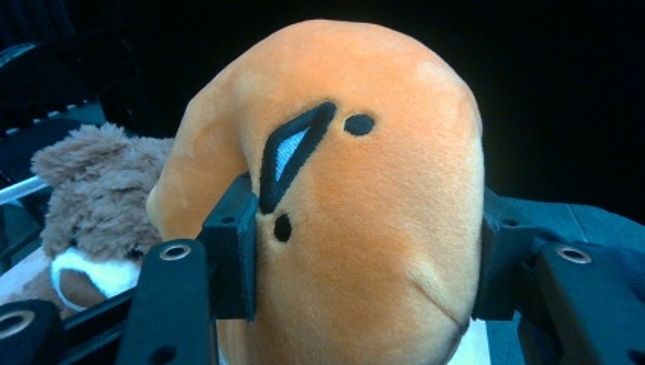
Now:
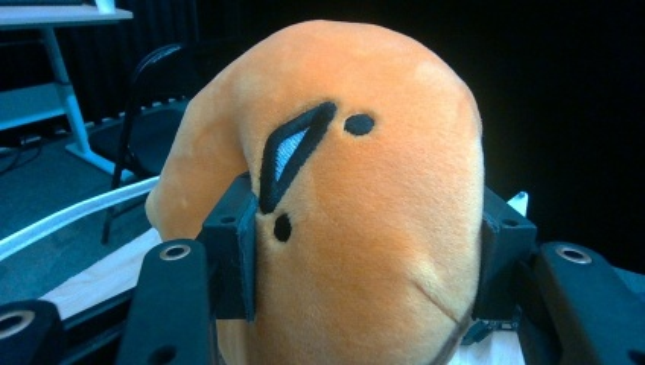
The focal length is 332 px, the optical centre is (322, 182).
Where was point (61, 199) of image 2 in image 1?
out of view
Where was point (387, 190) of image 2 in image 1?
moved
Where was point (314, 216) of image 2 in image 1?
moved
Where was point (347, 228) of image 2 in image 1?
moved
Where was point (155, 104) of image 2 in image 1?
[52, 113]
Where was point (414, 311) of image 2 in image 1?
moved
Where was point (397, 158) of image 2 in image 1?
moved
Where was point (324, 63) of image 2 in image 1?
moved
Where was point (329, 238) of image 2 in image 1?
moved
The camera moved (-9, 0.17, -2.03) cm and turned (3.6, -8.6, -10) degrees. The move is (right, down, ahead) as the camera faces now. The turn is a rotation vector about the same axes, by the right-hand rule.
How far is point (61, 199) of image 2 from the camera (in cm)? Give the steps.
In image 1: out of view, so can't triangulate
Depth ≈ 142.1 cm
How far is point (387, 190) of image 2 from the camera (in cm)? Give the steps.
In image 1: it moved, so can't triangulate
Depth ≈ 7.4 cm
